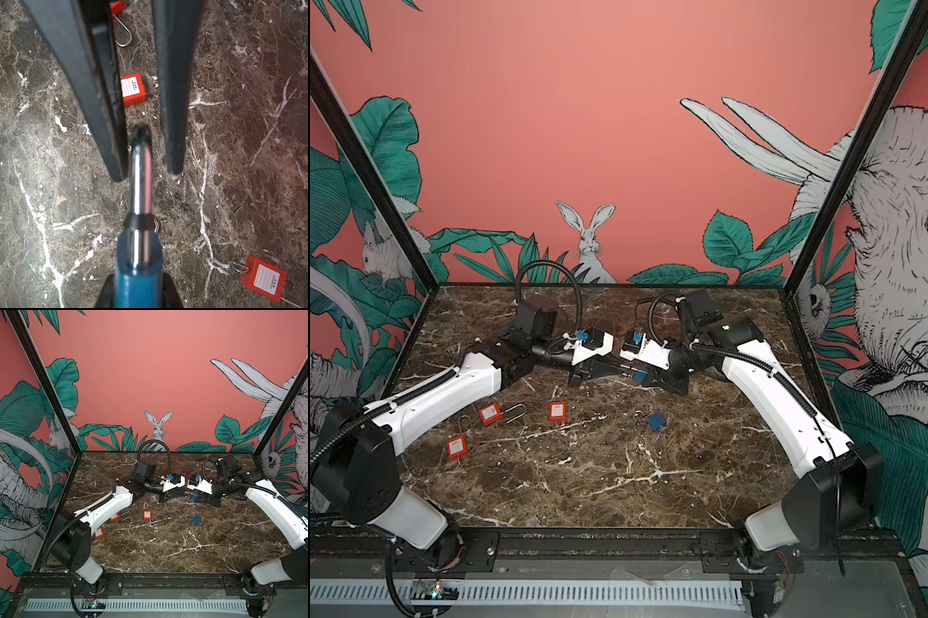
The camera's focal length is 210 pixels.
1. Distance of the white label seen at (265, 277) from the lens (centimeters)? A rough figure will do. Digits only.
29
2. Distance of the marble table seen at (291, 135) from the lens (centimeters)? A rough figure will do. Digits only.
36
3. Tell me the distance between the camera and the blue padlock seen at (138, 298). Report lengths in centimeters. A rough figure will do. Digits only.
6
